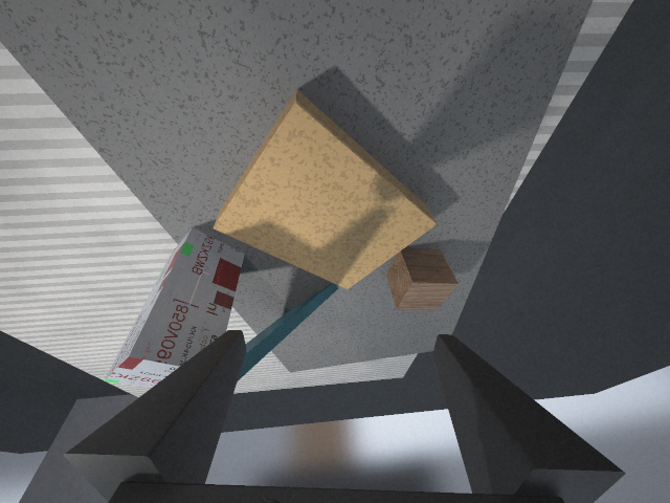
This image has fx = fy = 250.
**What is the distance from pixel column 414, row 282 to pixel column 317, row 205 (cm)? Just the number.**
11.2

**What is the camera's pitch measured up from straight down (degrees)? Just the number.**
46

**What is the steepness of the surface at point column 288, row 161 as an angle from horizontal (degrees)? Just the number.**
0

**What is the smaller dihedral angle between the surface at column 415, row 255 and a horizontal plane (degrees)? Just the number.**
90

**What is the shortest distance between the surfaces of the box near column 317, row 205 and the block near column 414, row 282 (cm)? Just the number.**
2.1

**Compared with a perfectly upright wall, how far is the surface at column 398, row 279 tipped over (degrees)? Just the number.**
0

